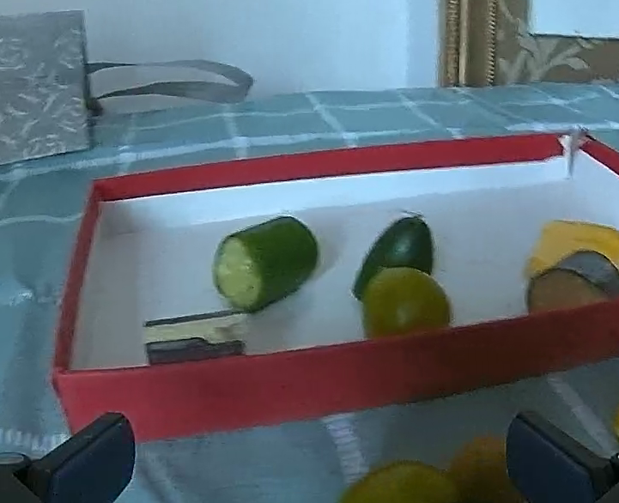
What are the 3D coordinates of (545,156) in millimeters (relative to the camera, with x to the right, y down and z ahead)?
(160, -65, 414)

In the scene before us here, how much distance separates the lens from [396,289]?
0.239m

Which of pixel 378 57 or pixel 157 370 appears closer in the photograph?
pixel 157 370

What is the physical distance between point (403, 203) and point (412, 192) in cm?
1.3

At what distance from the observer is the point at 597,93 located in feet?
2.247

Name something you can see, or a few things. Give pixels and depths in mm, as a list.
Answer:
- small orange fruit [488,481]: 170 mm
- red tray [353,372]: 214 mm

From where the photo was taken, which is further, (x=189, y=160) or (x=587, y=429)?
(x=189, y=160)

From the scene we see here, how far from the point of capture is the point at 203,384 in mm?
202

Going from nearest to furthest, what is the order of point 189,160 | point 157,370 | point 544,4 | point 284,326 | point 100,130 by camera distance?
point 157,370
point 284,326
point 189,160
point 100,130
point 544,4

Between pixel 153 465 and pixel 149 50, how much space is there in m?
0.676

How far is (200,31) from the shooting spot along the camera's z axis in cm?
78.0

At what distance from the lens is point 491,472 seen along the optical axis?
0.171 m

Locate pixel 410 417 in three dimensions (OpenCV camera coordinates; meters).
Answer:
(0.036, 0.059, 0.222)

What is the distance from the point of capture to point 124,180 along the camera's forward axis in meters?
0.358

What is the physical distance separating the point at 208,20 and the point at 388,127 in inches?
14.06

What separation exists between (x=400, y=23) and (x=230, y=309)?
0.665 meters

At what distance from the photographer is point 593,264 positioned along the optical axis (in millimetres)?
249

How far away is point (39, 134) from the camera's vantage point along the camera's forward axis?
1.580 ft
